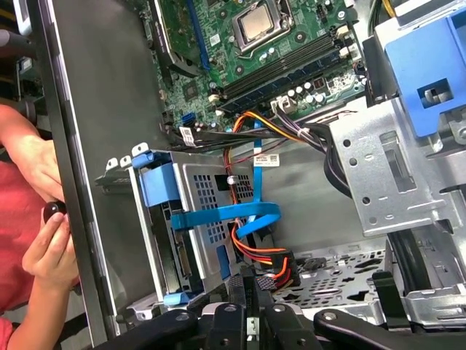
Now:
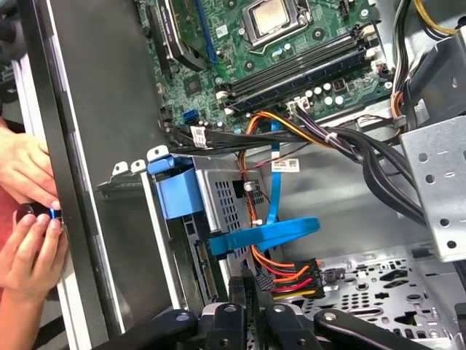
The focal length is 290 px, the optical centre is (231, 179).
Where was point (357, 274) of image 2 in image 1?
[338, 263]
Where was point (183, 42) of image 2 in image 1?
[174, 52]
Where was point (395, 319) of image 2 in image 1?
[347, 297]
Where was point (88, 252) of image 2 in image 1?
[85, 236]
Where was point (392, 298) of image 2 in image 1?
[355, 281]
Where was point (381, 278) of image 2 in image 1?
[356, 266]
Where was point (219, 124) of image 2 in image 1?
[213, 125]
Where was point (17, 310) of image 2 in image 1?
[47, 298]
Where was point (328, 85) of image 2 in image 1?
[309, 84]
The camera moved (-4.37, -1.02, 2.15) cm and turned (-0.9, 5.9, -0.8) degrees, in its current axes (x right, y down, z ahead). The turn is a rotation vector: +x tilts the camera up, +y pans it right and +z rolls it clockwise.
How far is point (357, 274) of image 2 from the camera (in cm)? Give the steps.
Same point in image 1: (338, 263)
Lens distortion: small
Without the rotation = (338, 263) rotated by (0.9, -5.9, 0.8) degrees = (304, 257)
Shift in x = 304 - 357 = -53 px
Pixels from centre = 304 - 231 = 73 px
Depth = (focal length * move right - pixels from centre * move ahead) / shift = (290 * (-4.37) - 73 * 2.15) / (-53) = (-1267.3 - 156.95) / (-53) = -1424.25 / (-53) = 26.9 cm
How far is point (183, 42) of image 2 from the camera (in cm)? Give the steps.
Same point in image 1: (174, 52)
Lens distortion: small
Without the rotation = (174, 52) rotated by (0.9, -5.9, 0.8) degrees = (144, 42)
Shift in x = 144 - 183 = -39 px
Pixels from centre = 144 - 231 = -87 px
Depth = (focal length * move right - pixels from centre * move ahead) / shift = (290 * (-4.37) - (-87) * 2.15) / (-39) = (-1267.3 - (-187.05)) / (-39) = -1080.25 / (-39) = 27.7 cm
